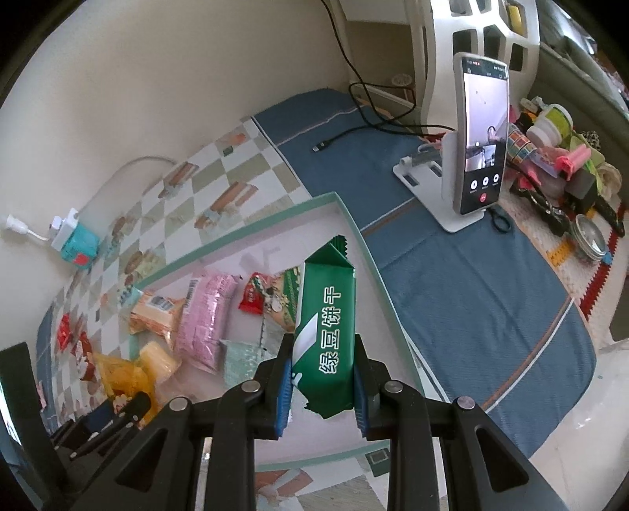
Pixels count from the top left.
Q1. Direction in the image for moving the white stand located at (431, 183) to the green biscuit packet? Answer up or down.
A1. down

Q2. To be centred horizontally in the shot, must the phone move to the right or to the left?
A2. left

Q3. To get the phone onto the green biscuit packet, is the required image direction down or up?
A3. down

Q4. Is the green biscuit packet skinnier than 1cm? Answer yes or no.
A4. No

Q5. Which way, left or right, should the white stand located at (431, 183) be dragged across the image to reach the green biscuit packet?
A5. left

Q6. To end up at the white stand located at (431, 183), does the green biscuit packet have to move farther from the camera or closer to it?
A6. farther

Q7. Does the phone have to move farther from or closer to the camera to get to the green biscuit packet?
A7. closer

